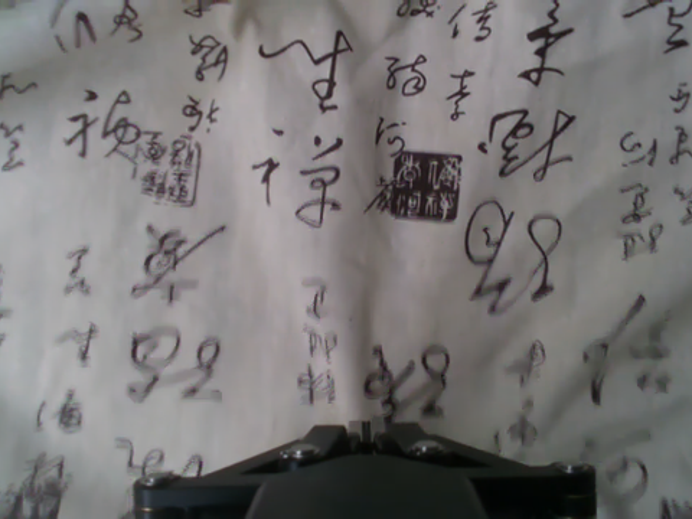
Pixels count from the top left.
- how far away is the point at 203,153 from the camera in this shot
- around 0.294 m
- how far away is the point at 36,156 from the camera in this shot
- around 0.298 m
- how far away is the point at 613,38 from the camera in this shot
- around 0.286 m
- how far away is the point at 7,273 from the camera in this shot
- around 0.296 m
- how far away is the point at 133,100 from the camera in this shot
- around 0.297 m
